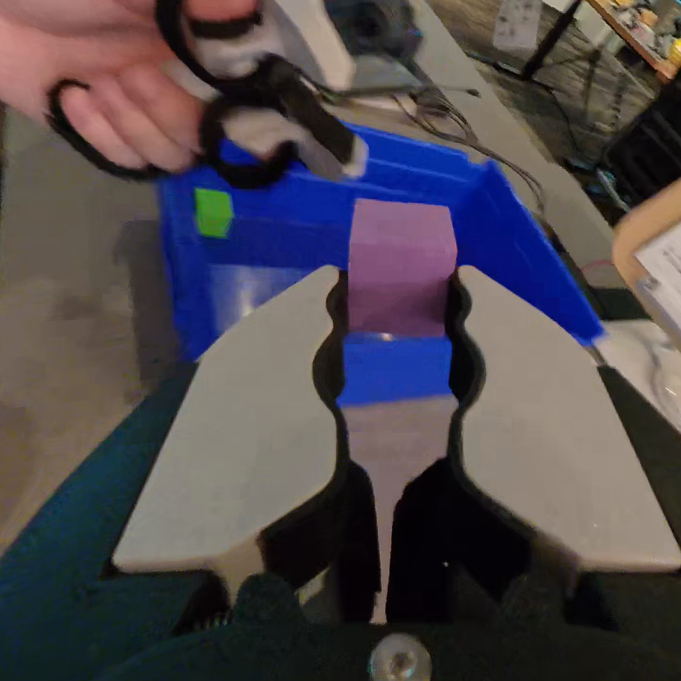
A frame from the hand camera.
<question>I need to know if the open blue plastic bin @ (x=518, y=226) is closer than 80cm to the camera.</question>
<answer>Yes.</answer>
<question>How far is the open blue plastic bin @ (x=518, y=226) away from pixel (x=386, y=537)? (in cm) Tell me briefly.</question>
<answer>approx 28.9cm</answer>
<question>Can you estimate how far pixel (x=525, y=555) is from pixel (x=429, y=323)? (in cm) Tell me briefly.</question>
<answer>Looks like 7.1cm.</answer>
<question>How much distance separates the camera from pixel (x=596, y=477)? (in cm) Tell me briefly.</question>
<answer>Estimated at 7.1cm.</answer>
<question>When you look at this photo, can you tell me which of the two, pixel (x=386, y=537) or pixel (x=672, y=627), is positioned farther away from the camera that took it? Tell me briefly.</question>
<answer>Looks like pixel (x=386, y=537).</answer>
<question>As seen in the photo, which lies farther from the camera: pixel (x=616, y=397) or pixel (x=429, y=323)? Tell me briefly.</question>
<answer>Pixel (x=429, y=323).</answer>
